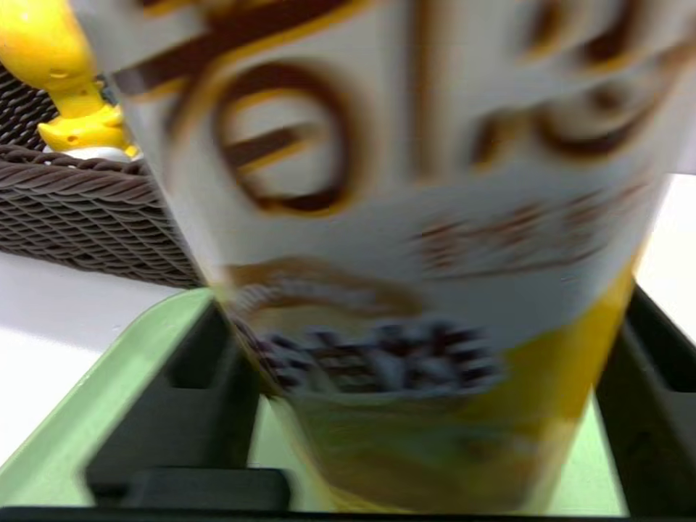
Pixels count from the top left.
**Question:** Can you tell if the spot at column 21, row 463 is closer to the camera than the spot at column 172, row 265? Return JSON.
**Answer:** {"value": true}

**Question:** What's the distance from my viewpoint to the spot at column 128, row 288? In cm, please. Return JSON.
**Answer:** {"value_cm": 27.7}

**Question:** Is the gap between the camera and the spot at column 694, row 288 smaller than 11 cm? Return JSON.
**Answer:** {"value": false}

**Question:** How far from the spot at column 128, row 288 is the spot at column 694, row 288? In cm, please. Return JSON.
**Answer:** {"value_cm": 29.7}

